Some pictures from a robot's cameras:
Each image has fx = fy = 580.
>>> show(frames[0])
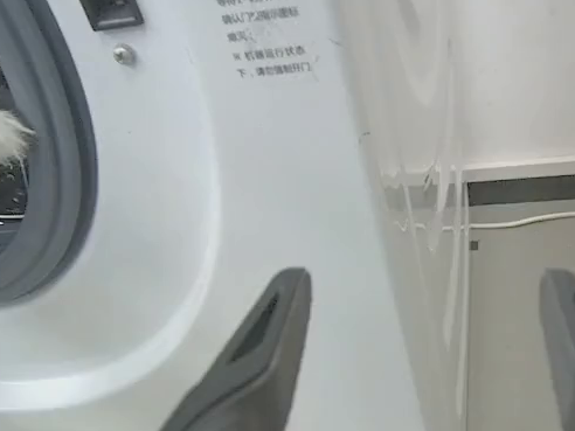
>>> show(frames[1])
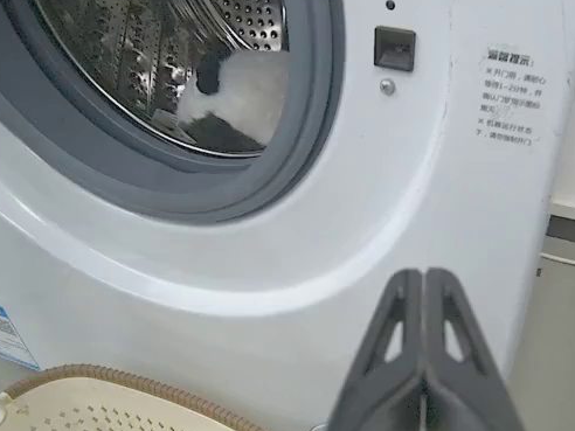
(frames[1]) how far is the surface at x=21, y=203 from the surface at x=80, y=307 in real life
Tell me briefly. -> Estimated: 10.9 centimeters.
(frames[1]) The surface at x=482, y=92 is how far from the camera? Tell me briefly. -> About 30.0 centimeters from the camera.
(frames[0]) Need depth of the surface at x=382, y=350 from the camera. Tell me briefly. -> Estimated at 31.9 centimeters.
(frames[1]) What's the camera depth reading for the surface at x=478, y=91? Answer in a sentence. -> I'd estimate 30.1 centimeters.
